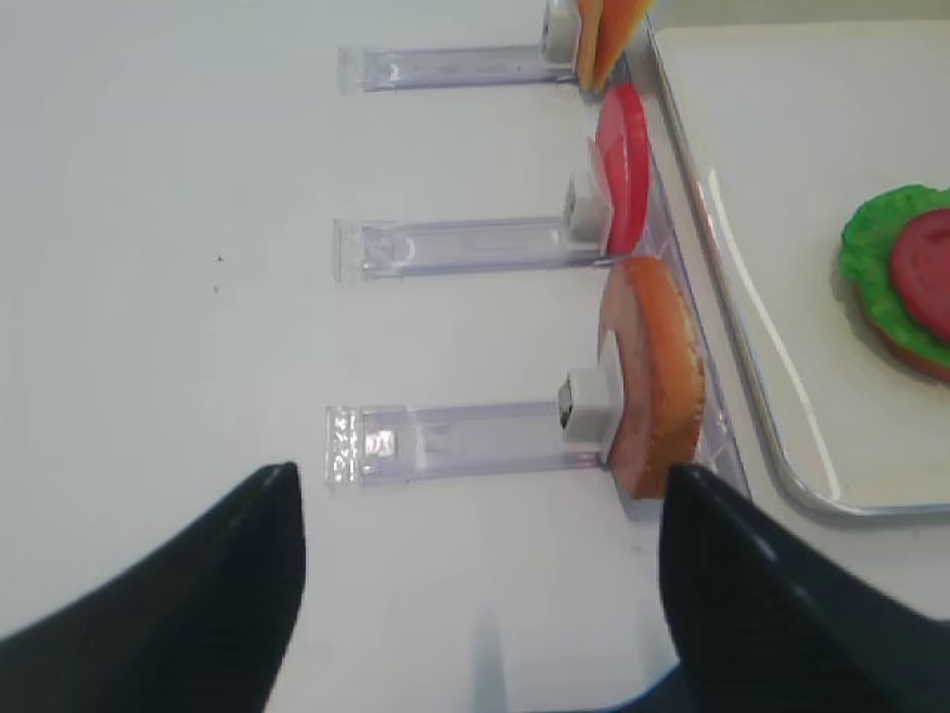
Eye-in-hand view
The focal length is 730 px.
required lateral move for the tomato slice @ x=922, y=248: Right.
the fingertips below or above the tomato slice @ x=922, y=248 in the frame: Below.
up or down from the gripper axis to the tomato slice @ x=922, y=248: Down.
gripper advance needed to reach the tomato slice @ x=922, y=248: 24.9cm.
